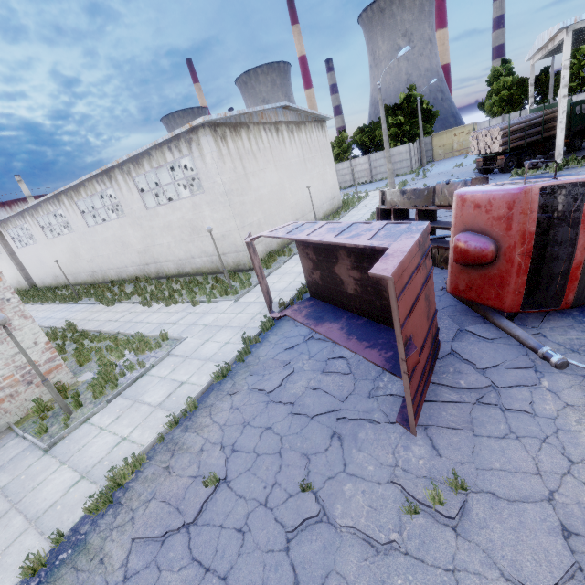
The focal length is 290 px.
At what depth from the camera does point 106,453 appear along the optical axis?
689 centimetres

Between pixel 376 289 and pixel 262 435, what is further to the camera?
pixel 376 289

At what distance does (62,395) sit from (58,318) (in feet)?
43.2

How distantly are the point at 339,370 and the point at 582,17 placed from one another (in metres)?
25.0

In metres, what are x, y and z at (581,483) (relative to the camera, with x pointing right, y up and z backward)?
(3.91, -2.59, -3.95)

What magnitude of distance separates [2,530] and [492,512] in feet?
28.7

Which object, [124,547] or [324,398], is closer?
[124,547]

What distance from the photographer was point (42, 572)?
4801 mm

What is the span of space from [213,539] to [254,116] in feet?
65.5

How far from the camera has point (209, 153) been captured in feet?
49.3

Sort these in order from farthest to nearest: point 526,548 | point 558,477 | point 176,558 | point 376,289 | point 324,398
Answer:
point 376,289, point 324,398, point 176,558, point 558,477, point 526,548

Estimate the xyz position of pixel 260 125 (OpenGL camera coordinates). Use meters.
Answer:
(-2.00, 10.59, -18.56)

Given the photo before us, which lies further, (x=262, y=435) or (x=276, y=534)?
(x=262, y=435)

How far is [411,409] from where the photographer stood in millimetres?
4875

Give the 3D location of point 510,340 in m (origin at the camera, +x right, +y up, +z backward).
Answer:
(5.00, -1.10, -6.71)

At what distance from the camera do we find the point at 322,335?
8.91 m

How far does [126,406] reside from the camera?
27.6 ft

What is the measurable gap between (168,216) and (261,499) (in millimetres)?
17604

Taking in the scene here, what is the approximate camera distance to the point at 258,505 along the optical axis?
15.9 ft

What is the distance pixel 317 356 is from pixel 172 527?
4.72 m

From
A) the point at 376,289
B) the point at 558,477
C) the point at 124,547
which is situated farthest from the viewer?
the point at 376,289

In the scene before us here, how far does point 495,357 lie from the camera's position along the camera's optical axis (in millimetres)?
6316

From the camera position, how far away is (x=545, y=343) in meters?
6.36
